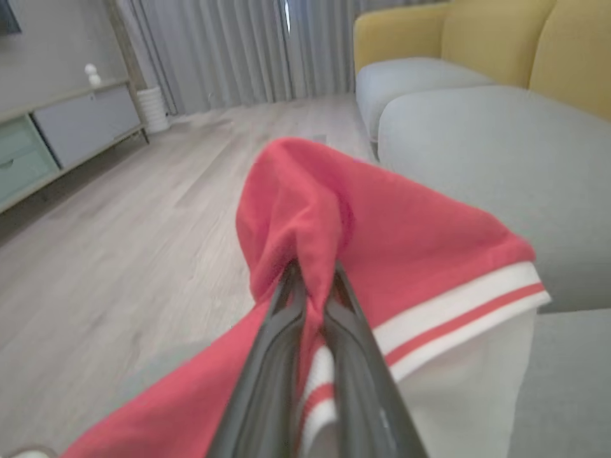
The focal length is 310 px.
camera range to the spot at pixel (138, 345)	836 millimetres
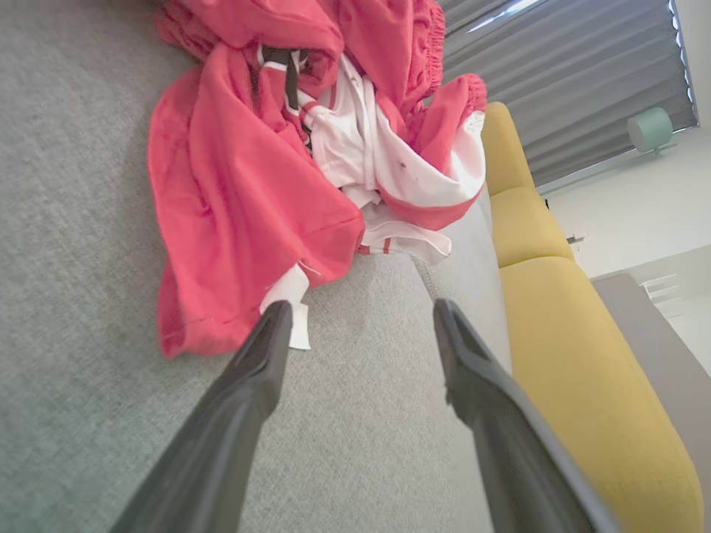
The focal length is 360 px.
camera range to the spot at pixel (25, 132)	117 millimetres
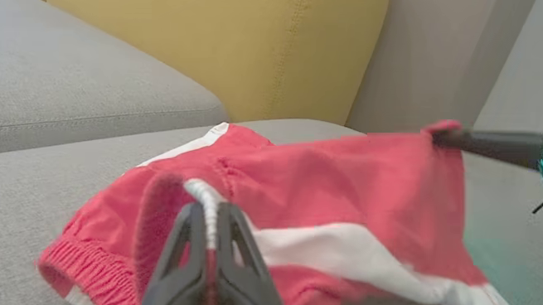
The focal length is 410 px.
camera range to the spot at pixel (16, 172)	286 millimetres
